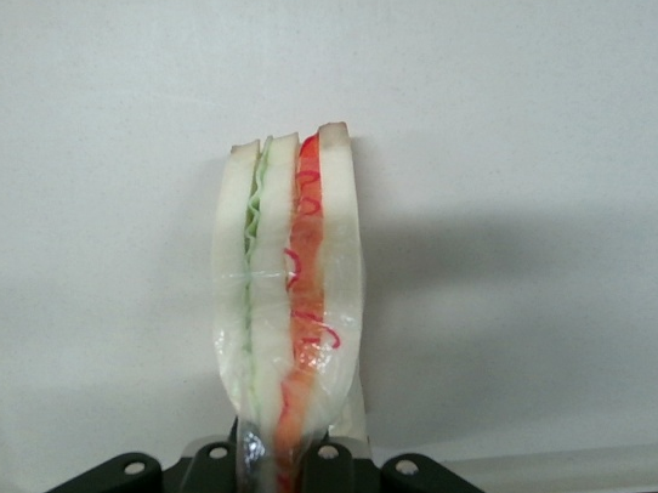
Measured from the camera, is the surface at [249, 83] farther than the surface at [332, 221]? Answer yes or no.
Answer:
yes
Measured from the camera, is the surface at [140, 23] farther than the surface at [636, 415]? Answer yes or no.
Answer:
no
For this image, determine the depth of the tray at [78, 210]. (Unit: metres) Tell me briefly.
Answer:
0.210 m or so.
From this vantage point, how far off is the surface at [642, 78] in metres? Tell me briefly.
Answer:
Looks like 0.202 m.
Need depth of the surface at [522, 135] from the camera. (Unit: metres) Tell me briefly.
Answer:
0.205 m from the camera.
